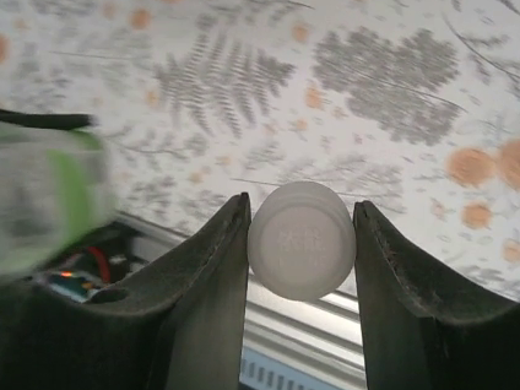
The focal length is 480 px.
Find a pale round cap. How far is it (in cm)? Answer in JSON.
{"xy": [302, 237], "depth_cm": 13.4}
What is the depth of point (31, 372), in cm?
3.7
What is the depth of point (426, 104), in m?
0.382
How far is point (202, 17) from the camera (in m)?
0.461
